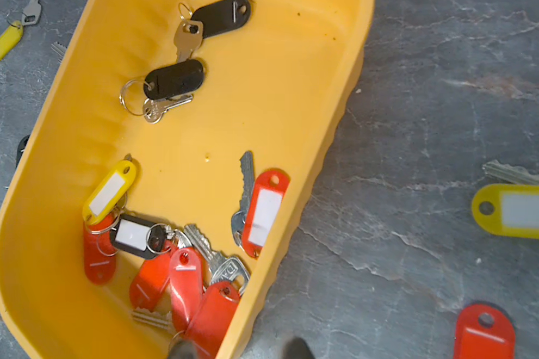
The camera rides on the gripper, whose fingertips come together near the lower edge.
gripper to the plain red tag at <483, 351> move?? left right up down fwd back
Right by 10.6 centimeters / down by 6.1 centimeters / forward by 4.3 centimeters.

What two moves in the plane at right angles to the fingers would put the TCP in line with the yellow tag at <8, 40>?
Left by 23.0 centimeters / up by 0.9 centimeters.

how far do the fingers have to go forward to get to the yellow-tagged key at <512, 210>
7.3 centimeters.

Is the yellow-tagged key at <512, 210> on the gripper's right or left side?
Right.

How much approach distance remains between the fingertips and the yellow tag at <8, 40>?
29.6 centimeters.

